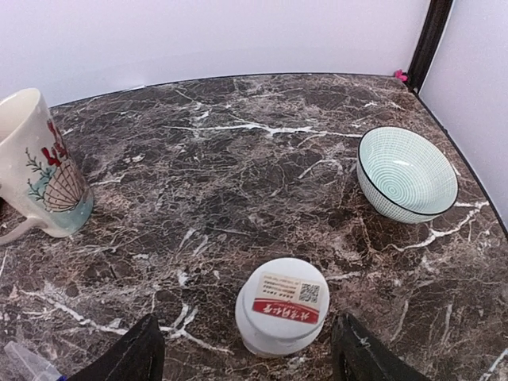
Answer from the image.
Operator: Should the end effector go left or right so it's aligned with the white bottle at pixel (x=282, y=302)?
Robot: right
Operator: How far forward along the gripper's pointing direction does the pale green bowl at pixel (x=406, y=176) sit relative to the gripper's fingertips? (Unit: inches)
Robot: 7.4 inches
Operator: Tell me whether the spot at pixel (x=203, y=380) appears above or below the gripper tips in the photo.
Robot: below
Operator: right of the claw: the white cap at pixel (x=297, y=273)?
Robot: yes
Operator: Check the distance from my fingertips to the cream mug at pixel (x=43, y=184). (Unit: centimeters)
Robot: 20.8 centimeters
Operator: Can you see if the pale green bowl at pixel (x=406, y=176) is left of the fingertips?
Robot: no
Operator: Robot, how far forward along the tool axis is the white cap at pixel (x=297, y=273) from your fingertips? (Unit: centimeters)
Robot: 3.1 centimeters
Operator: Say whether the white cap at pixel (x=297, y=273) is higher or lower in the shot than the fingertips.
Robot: higher
